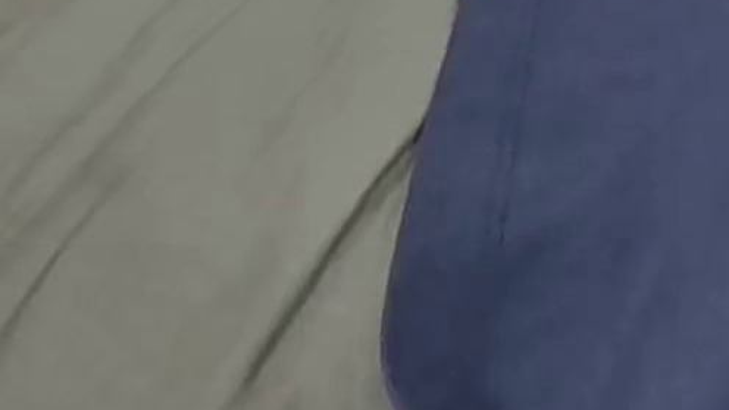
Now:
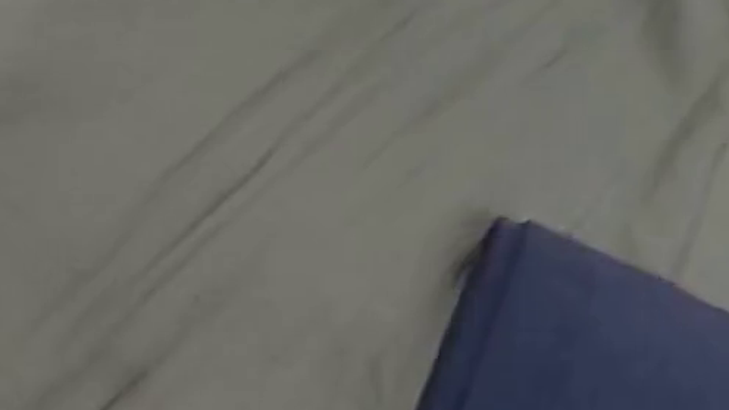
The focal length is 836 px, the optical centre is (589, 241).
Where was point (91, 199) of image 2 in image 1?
[83, 54]
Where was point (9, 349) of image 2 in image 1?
[10, 189]
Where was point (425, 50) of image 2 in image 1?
out of view
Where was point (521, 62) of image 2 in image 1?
out of view
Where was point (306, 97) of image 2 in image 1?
out of view
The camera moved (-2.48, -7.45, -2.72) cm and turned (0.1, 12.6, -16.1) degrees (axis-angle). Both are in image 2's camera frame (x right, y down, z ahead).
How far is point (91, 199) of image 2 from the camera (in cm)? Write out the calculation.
Same point in image 1: (83, 54)
Lens distortion: too large to triangulate
Depth by eye ≈ 17.8 cm
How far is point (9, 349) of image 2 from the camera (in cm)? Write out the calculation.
Same point in image 1: (10, 189)
Lens distortion: too large to triangulate
Depth by eye ≈ 15.3 cm
